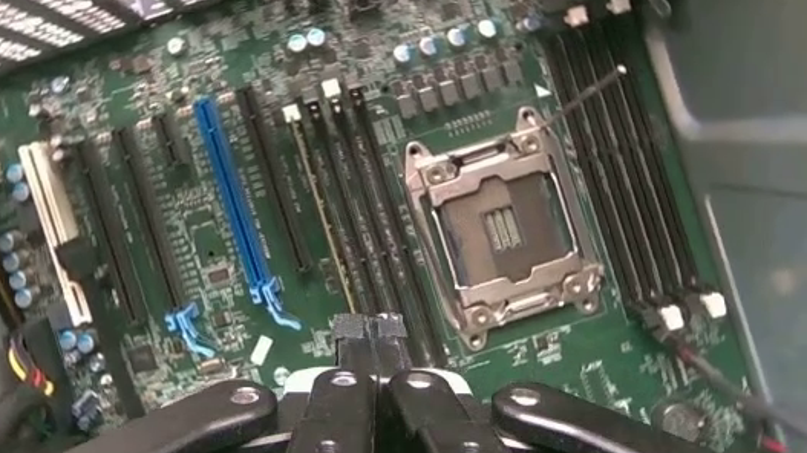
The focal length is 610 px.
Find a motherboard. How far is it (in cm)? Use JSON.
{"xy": [418, 132], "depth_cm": 28.9}
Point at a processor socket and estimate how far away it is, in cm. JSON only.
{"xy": [496, 211], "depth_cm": 28.6}
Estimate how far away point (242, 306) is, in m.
0.290
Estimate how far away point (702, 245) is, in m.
0.287
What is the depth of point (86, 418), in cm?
28.1
